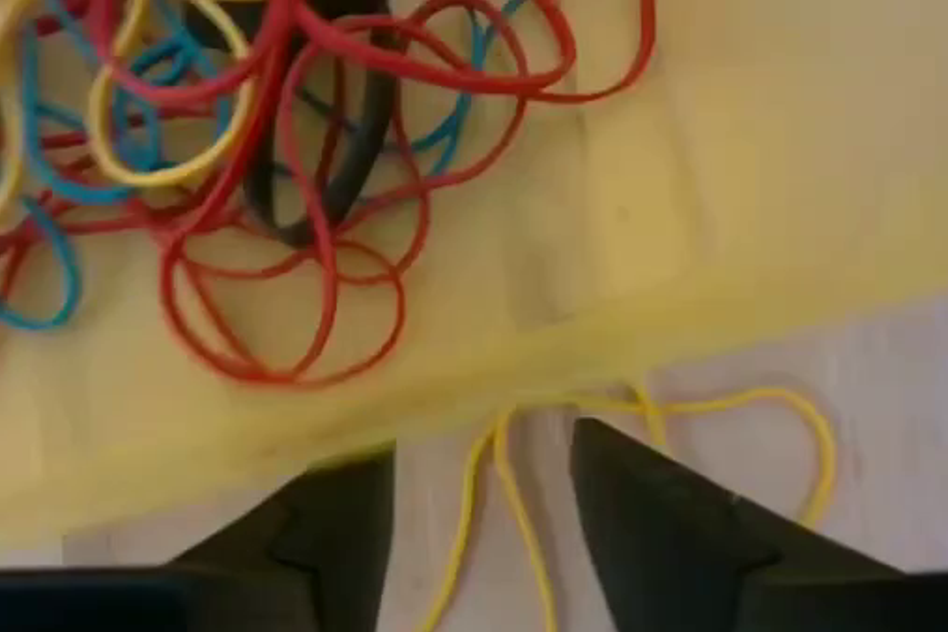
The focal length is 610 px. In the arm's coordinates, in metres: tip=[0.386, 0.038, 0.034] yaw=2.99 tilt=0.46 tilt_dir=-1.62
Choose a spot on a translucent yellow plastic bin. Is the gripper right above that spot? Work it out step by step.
Translucent yellow plastic bin: at (765, 199)
Going straight down, the gripper lands at: (483, 437)
Gap right in the image ≈ 0.063 m
Gap up in the image ≈ 0.051 m
Image right, in the arm's axes = (cos(yaw), sin(yaw)) = (cos(2.99), sin(2.99)) = (-0.989, 0.151)
Image up, in the arm's axes = (-sin(yaw), cos(yaw)) = (-0.151, -0.989)
Move = gap right × image right + gap up × image up = 0.063 × (-0.989, 0.151) + 0.051 × (-0.151, -0.989) = (-0.070, -0.041) m
Goal = tip + move = (0.386, 0.038) + (-0.070, -0.041) = (0.316, -0.003) m
Length of the move = √((-0.070)² + (-0.041)²) = 0.081 m
Lined up (within 0.02 m)? 0.081 ≥ 0.02, so no
